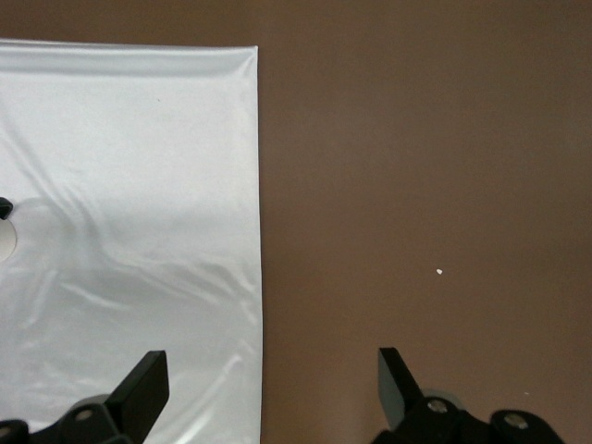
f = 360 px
Input: How far away from the viewer does the spot at column 485, row 329 sit?
(A) 38 centimetres (B) 63 centimetres (C) 23 centimetres (D) 105 centimetres
Output: (B) 63 centimetres
Input: depth from camera for the spot at column 238, row 69
(A) 35 centimetres (B) 54 centimetres
Output: (B) 54 centimetres
Input: How far into the scene is the spot at column 128, row 175, counting from the camera?
(A) 55 centimetres (B) 79 centimetres
Output: (A) 55 centimetres
Input: Can you estimate how far the spot at column 374, row 101 is from the spot at column 154, row 151?
(A) 35 centimetres (B) 343 centimetres (C) 75 centimetres (D) 160 centimetres
Output: (A) 35 centimetres
Input: the depth at the spot at column 374, row 101?
(A) 10 centimetres (B) 18 centimetres (C) 32 centimetres (D) 56 centimetres
Output: (D) 56 centimetres
Input: How far does the spot at column 82, row 368 lie from the point of view of this shot?
(A) 59 centimetres (B) 123 centimetres
Output: (A) 59 centimetres
Input: Depth to the spot at column 27, row 117, please.
(A) 115 centimetres (B) 252 centimetres (C) 24 centimetres (D) 52 centimetres
Output: (D) 52 centimetres
Input: Estimate the camera's range to the spot at column 154, row 151.
(A) 55 centimetres (B) 118 centimetres (C) 255 centimetres
Output: (A) 55 centimetres
